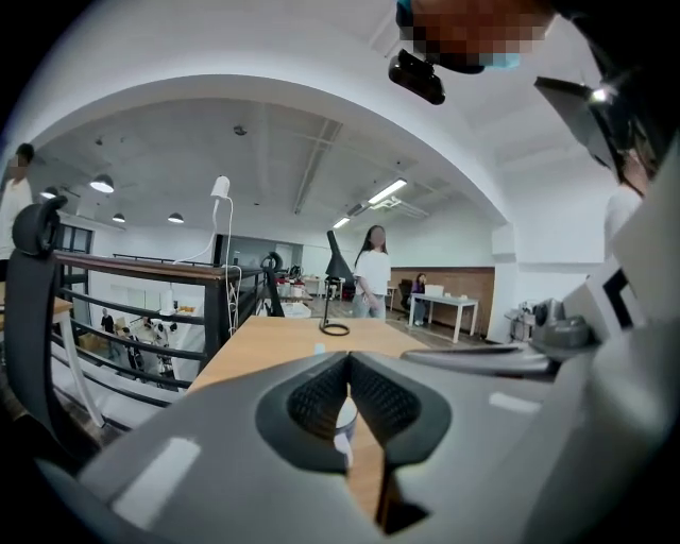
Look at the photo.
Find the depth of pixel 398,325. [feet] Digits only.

10.9

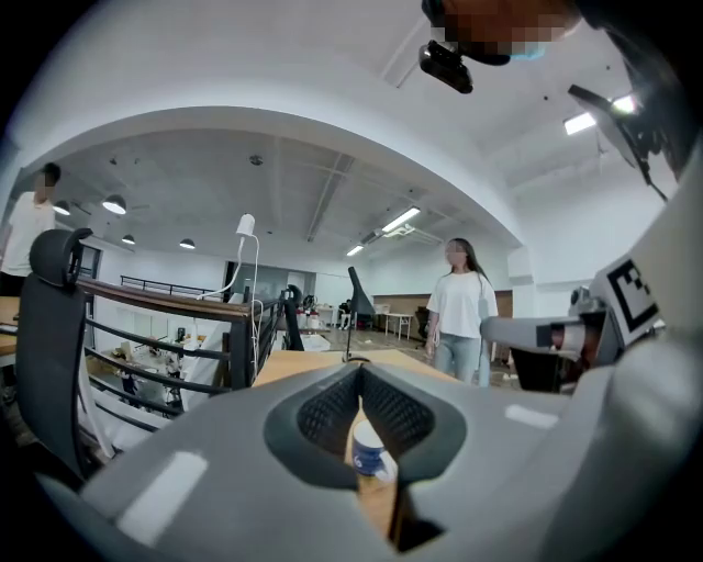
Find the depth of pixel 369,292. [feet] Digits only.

20.6

